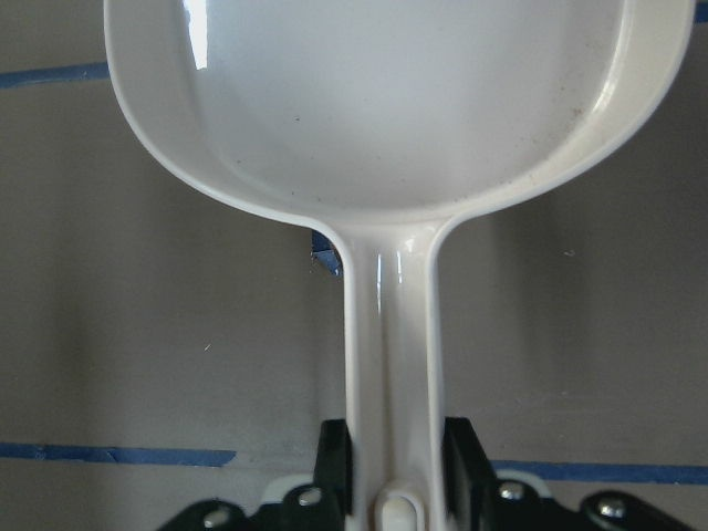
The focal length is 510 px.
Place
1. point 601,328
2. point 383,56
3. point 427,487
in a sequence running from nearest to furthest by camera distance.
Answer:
1. point 427,487
2. point 383,56
3. point 601,328

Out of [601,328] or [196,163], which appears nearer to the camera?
[196,163]

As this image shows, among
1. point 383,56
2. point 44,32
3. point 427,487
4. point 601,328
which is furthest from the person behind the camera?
point 44,32

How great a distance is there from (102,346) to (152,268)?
2.36 inches

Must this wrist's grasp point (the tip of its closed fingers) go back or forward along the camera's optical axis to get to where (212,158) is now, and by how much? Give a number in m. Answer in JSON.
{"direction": "forward", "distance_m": 0.056}

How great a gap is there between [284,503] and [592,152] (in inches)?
5.82

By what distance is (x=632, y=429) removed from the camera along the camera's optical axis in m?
0.270

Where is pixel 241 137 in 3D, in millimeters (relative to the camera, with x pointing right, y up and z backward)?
(-50, 56, -225)

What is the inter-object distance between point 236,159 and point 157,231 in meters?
0.112

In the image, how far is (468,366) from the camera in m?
0.282

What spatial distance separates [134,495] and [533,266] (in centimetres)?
27.6

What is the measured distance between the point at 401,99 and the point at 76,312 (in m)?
0.237

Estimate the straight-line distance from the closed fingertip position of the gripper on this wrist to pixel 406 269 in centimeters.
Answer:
5.7

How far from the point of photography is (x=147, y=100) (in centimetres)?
20.1

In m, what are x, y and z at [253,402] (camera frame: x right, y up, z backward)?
(-0.060, -0.081, -0.303)

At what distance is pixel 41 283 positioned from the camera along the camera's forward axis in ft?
1.054

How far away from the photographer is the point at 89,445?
322 mm

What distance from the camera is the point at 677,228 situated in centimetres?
26.2

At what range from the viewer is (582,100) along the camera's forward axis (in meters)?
0.213

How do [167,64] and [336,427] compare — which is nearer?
[336,427]

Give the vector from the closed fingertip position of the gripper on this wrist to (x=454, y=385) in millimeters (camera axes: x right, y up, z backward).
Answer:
(42, -9, -124)

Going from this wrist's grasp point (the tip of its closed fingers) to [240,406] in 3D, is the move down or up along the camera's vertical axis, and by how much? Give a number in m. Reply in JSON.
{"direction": "down", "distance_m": 0.026}

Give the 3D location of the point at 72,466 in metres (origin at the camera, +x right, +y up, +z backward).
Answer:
(-0.180, -0.127, -0.325)

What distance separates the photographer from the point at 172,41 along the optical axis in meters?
0.224

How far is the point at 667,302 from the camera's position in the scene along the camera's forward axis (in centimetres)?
26.5

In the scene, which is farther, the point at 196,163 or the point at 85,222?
the point at 85,222

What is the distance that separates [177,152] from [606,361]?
9.18 inches
